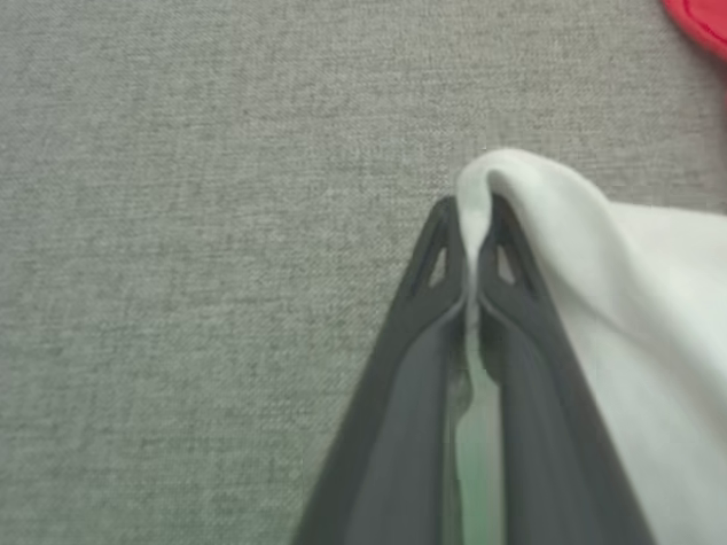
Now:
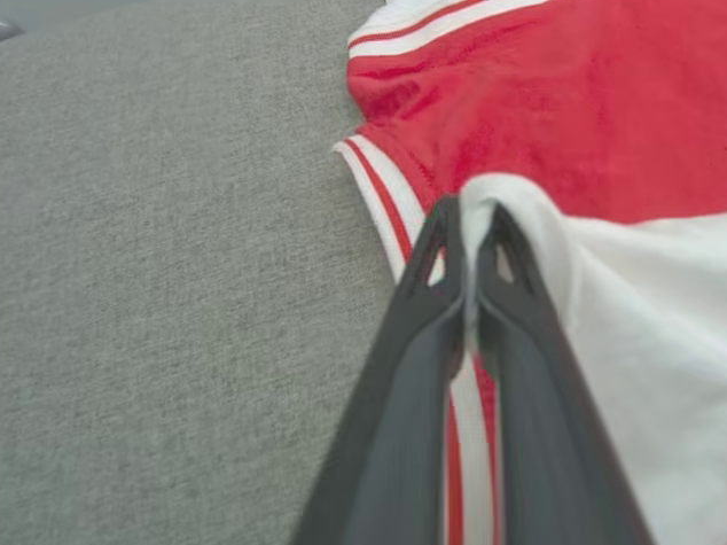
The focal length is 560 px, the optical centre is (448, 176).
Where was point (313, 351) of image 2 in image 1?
[372, 42]
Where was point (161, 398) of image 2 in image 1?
[195, 51]
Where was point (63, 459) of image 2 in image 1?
[77, 83]
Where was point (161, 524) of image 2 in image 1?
[164, 157]
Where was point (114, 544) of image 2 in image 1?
[108, 164]
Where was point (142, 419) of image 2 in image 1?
[171, 64]
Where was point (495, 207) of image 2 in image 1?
on the gripper
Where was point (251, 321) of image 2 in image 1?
[310, 5]
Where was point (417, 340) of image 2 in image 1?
on the gripper
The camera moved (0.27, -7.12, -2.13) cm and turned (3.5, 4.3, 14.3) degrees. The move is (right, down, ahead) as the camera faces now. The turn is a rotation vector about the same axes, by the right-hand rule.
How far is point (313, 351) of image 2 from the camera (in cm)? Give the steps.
Same point in image 1: (372, 42)
Lens distortion: small
Without the rotation = (372, 42) rotated by (-3.5, -4.3, -14.3) degrees = (303, 104)
Parallax in y = 104 - 351 = -247 px
Pixels from centre = 104 - 176 = -72 px
Depth = (focal length × move down - pixels from centre × move ahead) / parallax = (560 × (-7.12) - (-72) × (-2.13)) / (-247) = (-3987.2 - 153.36) / (-247) = -4140.56 / (-247) = 16.8 cm
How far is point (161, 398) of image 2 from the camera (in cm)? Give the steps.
Same point in image 1: (195, 51)
Lens distortion: small
Without the rotation = (195, 51) rotated by (-3.5, -4.3, -14.3) degrees = (125, 155)
Parallax in y = 155 - 398 = -243 px
Pixels from centre = 155 - 176 = -21 px
Depth = (focal length × move down - pixels from centre × move ahead) / parallax = (560 × (-7.12) - (-21) × (-2.13)) / (-243) = (-3987.2 - 44.73) / (-243) = -4031.93 / (-243) = 16.6 cm
